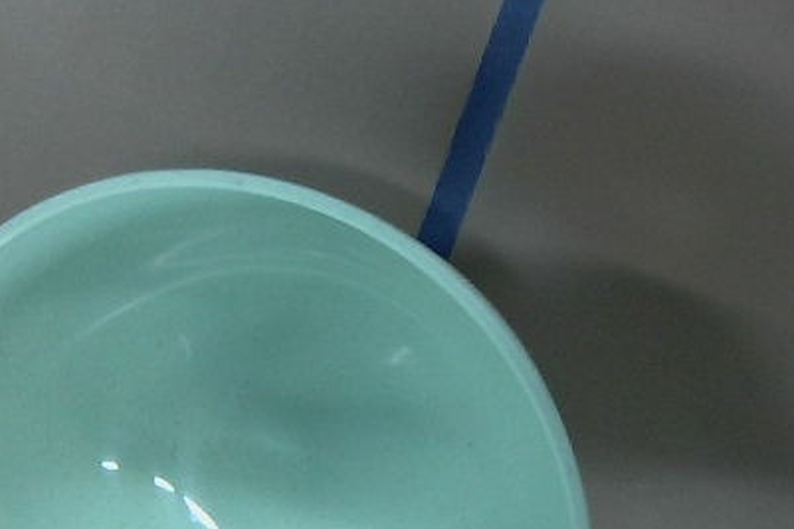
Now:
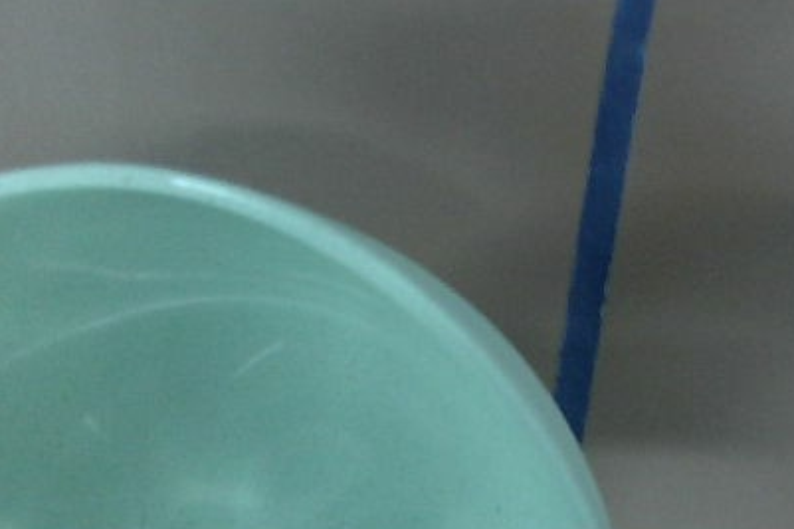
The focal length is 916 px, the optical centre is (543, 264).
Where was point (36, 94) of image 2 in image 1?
out of view
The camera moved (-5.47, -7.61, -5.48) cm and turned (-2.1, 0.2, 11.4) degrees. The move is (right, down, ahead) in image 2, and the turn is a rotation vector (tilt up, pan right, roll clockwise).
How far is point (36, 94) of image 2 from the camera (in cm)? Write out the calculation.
Match in image 1: out of view, so can't triangulate
Depth by eye ~ 24.6 cm
